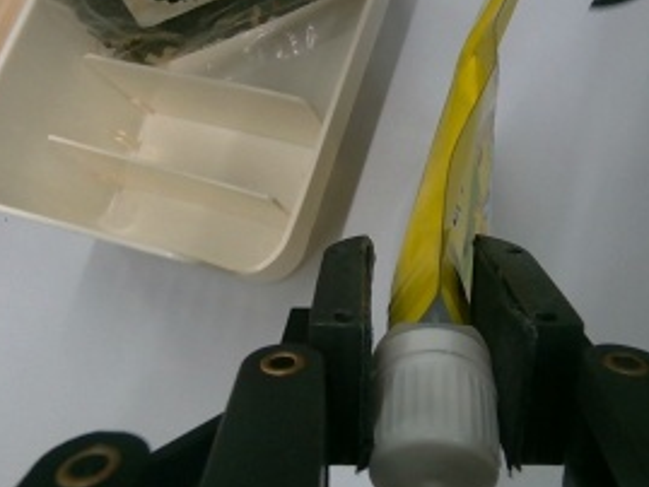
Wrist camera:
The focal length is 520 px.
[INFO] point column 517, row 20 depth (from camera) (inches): 11.6
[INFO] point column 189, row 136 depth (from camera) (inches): 12.5
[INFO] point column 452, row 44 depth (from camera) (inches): 11.8
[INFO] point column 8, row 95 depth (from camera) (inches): 9.8
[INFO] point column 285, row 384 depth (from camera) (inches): 2.7
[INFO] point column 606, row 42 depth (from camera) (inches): 11.0
